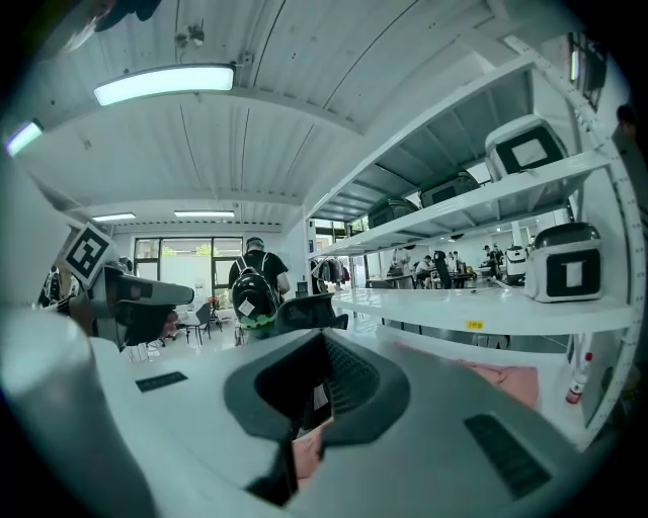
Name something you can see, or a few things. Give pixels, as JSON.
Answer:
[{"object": "pink cushion", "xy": [516, 379]}]

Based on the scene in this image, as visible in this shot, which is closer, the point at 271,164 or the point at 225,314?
the point at 271,164

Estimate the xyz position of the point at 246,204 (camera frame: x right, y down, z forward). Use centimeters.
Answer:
(-177.4, -116.1, 315.9)

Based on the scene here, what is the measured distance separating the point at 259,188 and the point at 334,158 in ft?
5.072

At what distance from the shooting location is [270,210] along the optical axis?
365.4cm

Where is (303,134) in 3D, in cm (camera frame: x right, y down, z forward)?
(-26.5, -151.2, 159.0)

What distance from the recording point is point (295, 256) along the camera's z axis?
474.9cm

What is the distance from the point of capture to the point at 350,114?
131.4 cm

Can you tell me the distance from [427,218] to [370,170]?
1.817 feet

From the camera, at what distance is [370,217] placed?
3.481 ft

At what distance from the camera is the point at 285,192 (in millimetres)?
2939

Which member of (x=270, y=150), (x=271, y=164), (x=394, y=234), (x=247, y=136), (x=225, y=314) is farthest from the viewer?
(x=225, y=314)

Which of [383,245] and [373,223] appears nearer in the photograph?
[373,223]

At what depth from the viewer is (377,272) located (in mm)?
6226

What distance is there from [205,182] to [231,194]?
52.6 cm

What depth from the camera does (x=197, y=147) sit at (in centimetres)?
137.7

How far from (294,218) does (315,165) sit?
1.723 metres

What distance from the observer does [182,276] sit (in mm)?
3240
